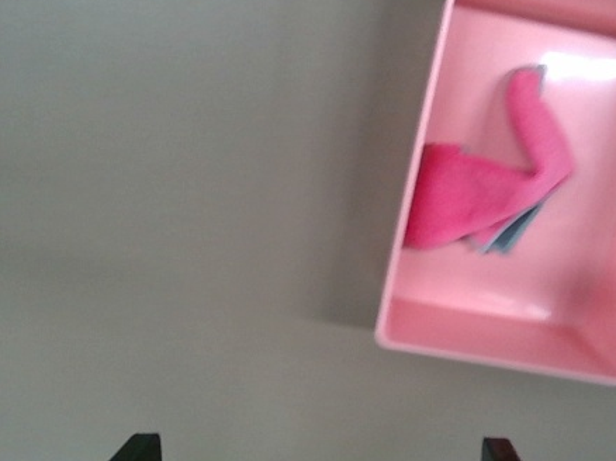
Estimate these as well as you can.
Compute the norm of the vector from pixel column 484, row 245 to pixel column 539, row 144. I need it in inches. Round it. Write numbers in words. Four inches.
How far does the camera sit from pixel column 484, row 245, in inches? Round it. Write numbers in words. Twenty-two inches.
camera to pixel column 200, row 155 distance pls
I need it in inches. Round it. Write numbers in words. Twenty-two inches.
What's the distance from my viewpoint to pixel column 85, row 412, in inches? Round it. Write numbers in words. Twenty-five inches.
